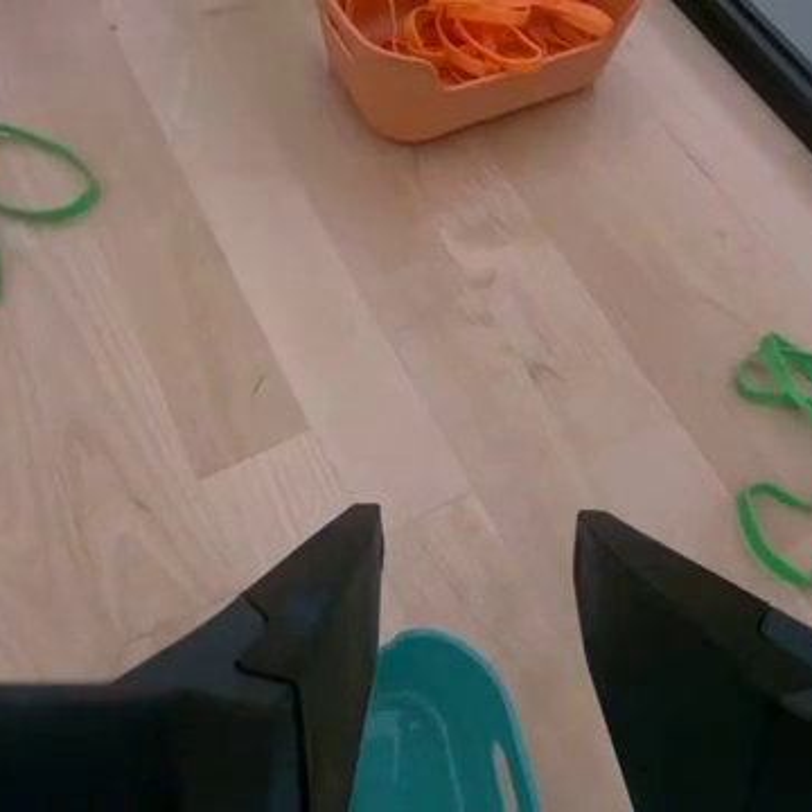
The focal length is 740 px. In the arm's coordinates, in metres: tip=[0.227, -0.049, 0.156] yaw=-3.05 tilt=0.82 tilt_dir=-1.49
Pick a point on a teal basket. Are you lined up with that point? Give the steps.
Teal basket: at (440, 731)
Going straight down, the gripper lands at: (449, 644)
Error right in the picture ~ 0.000 m
Error up in the picture ~ -0.021 m
Picture right, in the arm's axes = (cos(yaw), sin(yaw)) = (cos(-3.05), sin(-3.05)) = (-0.996, -0.091)
Picture up, in the arm's axes = (-sin(yaw), cos(yaw)) = (0.091, -0.996)
Move = error right * picture right + error up * picture up = 0.000 * (-0.996, -0.091) + (-0.021) * (0.091, -0.996) = (-0.002, 0.021) m
Target = tip + move = (0.227, -0.049) + (-0.002, 0.021) = (0.225, -0.028) m
Length of the move = sqrt((-0.002)**2 + 0.021**2) = 0.021 m
Lined up (within 0.02 m)? 0.021 >= 0.02, so no
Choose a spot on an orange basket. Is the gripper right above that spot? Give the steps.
Orange basket: at (409, 104)
Going straight down, the gripper lands at: (449, 644)
Error right in the picture ~ -0.013 m
Error up in the picture ~ 0.238 m
Picture right, in the arm's axes = (cos(yaw), sin(yaw)) = (cos(-3.05), sin(-3.05)) = (-0.996, -0.091)
Picture up, in the arm's axes = (-sin(yaw), cos(yaw)) = (0.091, -0.996)
Move = error right * picture right + error up * picture up = -0.013 * (-0.996, -0.091) + 0.238 * (0.091, -0.996) = (0.035, -0.236) m
Target = tip + move = (0.227, -0.049) + (0.035, -0.236) = (0.262, -0.285) m
Length of the move = sqrt(0.035**2 + (-0.236)**2) = 0.239 m
Lined up (within 0.02 m)? 0.239 >= 0.02, so no
